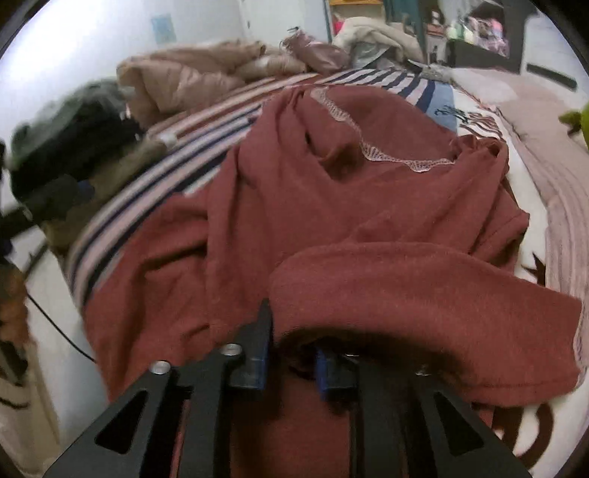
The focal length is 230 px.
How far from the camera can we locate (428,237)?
11.9 centimetres

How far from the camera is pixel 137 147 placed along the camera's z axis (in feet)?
0.97

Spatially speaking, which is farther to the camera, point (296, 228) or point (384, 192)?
point (384, 192)

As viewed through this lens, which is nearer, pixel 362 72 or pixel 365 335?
pixel 365 335

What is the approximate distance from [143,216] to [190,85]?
2.001 feet

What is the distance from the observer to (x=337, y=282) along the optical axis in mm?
83

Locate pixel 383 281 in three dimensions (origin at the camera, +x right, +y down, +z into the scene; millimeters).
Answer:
(33, 15, 79)

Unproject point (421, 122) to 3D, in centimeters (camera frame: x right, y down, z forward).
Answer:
(15.2, -14.1, 22.1)

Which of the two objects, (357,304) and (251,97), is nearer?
(357,304)

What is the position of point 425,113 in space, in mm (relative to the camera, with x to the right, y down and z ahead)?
(266, -257, 362)

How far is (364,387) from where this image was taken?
55 mm

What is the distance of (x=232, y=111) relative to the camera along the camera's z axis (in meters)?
0.48

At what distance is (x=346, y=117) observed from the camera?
8.36 inches

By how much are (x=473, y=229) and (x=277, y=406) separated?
14.8cm

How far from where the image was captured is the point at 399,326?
65 mm

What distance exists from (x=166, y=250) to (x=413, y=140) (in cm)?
26.0

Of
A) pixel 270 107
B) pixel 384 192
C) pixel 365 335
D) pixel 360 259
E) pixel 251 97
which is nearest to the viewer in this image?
pixel 365 335

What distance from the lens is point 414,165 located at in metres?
0.19

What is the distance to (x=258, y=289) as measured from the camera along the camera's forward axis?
0.12 meters

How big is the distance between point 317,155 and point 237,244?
4.34 inches

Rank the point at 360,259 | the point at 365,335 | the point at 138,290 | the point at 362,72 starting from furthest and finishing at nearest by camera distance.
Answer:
the point at 362,72, the point at 138,290, the point at 360,259, the point at 365,335

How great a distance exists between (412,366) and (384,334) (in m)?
0.02

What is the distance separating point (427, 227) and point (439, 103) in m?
0.55
